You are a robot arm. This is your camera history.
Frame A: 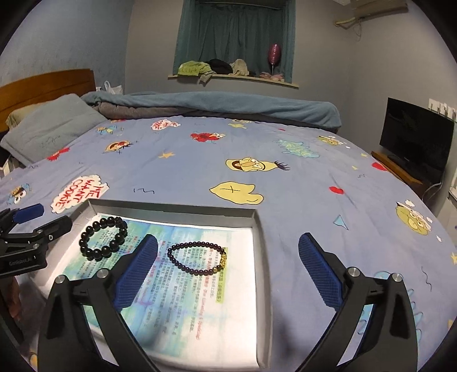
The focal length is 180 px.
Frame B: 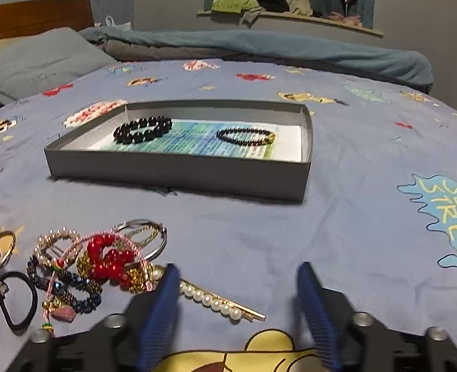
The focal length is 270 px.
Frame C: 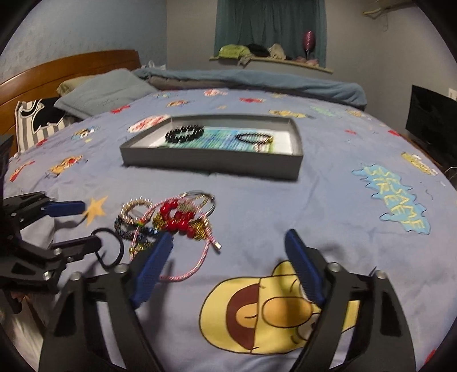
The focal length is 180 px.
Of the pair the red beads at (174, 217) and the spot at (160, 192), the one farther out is the spot at (160, 192).
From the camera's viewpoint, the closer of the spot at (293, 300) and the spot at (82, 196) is the spot at (293, 300).
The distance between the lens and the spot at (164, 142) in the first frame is 0.58 m.
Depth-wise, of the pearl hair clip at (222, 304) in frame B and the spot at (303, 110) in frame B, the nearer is the pearl hair clip at (222, 304) in frame B.
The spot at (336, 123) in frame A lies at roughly 0.90 m from the camera.
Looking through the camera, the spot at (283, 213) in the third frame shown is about 0.17 m away.
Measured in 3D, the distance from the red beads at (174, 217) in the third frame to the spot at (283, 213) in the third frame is 0.11 m.
